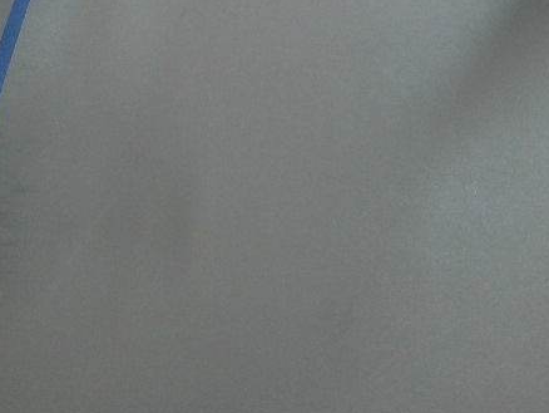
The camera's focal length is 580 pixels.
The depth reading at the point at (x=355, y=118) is 14.7 in.
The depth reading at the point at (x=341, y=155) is 14.3 in.
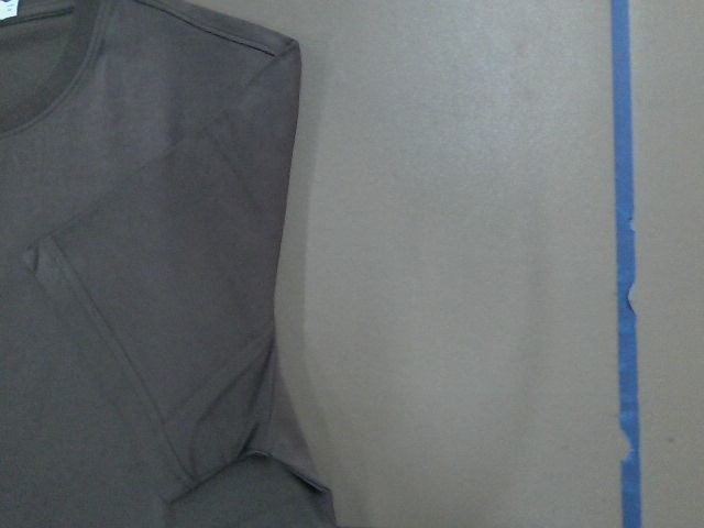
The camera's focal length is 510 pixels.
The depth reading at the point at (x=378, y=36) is 12.0 in.
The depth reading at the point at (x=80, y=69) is 12.7 in.
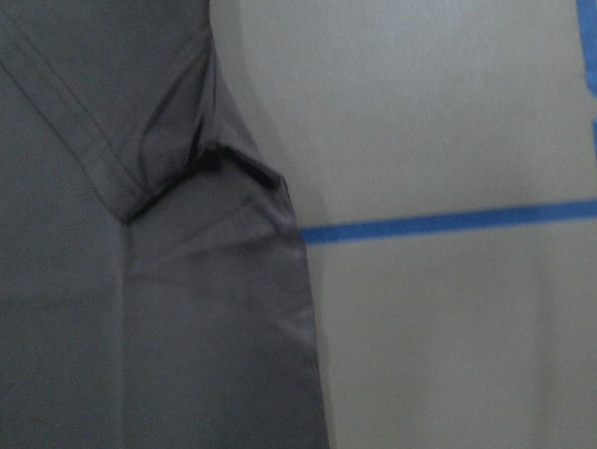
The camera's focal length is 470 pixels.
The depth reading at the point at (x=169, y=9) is 10.7 in.
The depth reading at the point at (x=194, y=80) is 10.5 in.
